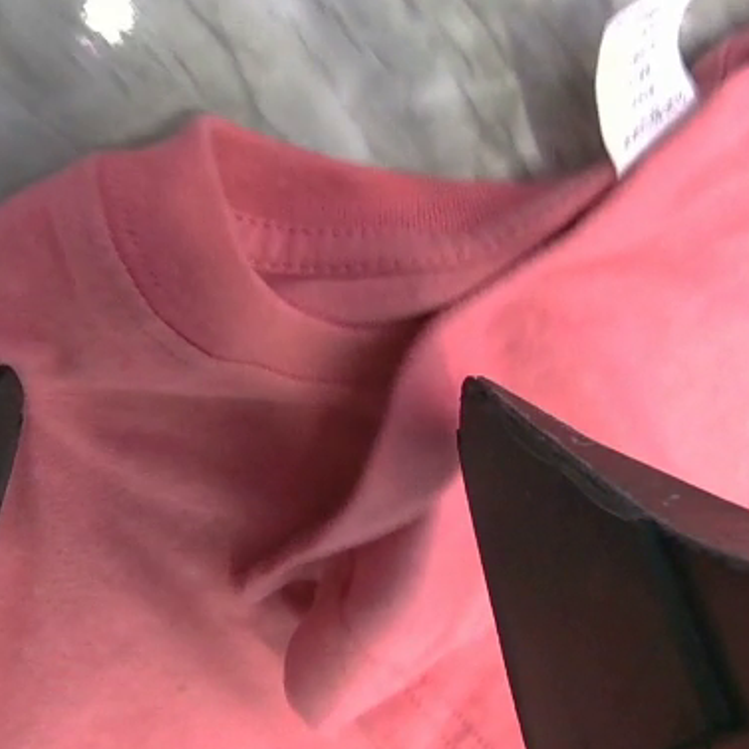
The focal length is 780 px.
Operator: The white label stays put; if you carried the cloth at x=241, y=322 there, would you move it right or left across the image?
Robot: Right
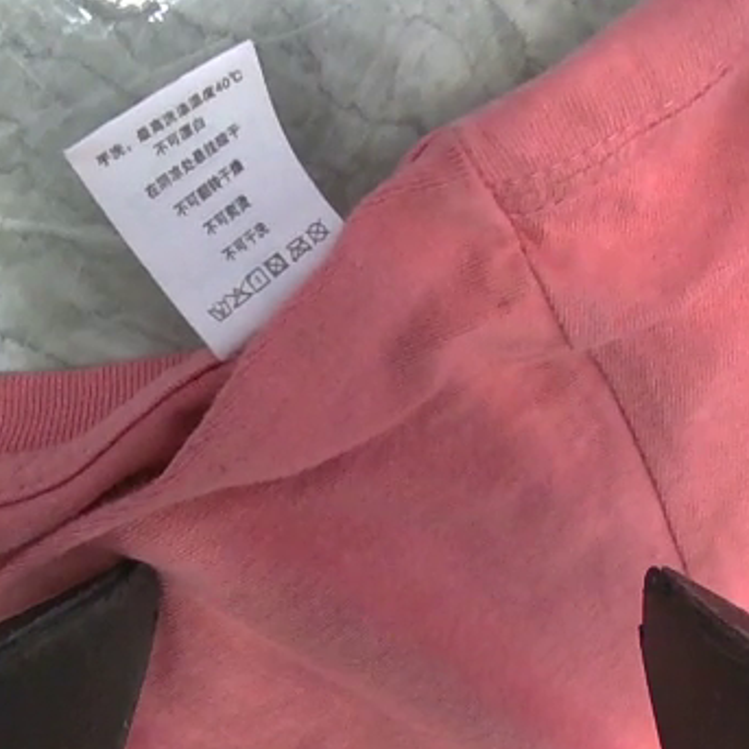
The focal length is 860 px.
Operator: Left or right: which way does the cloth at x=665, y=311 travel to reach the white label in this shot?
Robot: Left
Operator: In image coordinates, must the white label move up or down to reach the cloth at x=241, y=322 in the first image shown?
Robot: Down
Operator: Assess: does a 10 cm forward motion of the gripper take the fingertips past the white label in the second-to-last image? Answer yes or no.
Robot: Yes
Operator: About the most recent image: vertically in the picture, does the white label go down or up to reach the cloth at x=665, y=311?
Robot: Down
